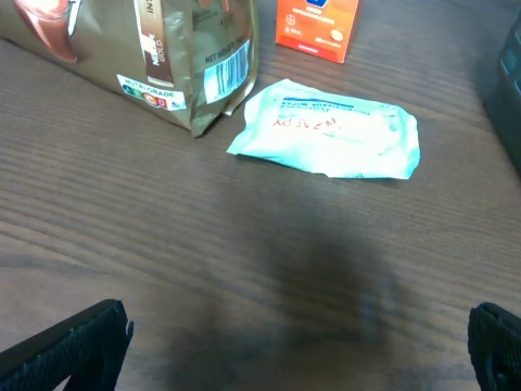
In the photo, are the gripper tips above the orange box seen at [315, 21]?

no

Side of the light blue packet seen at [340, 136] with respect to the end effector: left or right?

right

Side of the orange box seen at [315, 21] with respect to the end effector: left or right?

right

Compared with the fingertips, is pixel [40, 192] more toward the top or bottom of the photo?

top

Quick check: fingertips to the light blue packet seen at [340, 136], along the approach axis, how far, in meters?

0.157 meters

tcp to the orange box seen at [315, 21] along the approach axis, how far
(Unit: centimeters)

26.6 centimeters

